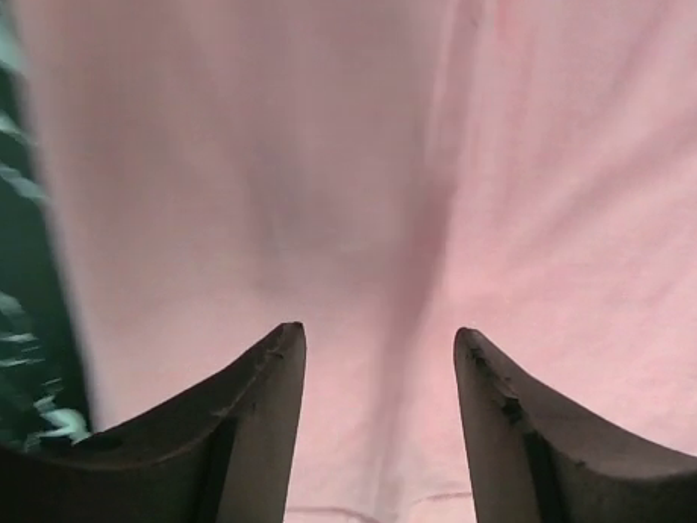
1. Where in the image can you see a pink cloth?
(400, 126)
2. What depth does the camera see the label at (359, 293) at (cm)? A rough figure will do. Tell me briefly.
I can't see the label here.
3. How far back from the lens is the spot at pixel (673, 209) (cm)? A rough figure will do. Tell me briefly.
The depth at the spot at pixel (673, 209) is 17 cm.
